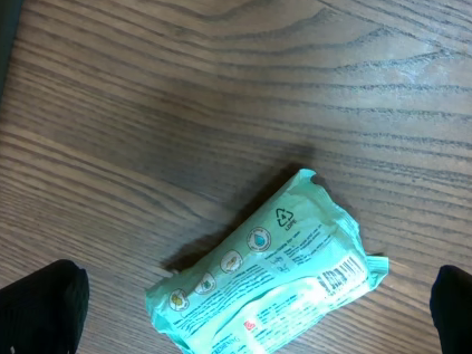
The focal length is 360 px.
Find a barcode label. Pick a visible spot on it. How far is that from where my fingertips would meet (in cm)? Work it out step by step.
Where the fingertips would meet: pixel (252, 282), depth ≈ 9.5 cm
Barcode label: pixel (346, 276), depth ≈ 19.7 cm
Ahead = object depth − fingertip depth = 19.7 − 9.5 = 10.2 cm
Right of the fingertips ≈ 5.0 cm
Down from the fingertips ≈ 3.3 cm
Straight-line distance = √(ahead² + right² + down²) = √(10.2² + 5.0² + 3.3²) = 11.8 cm
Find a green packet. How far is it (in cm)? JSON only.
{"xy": [289, 268], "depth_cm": 19.3}
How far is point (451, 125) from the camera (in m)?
0.195
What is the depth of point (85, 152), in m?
0.219
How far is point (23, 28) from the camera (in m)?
0.207
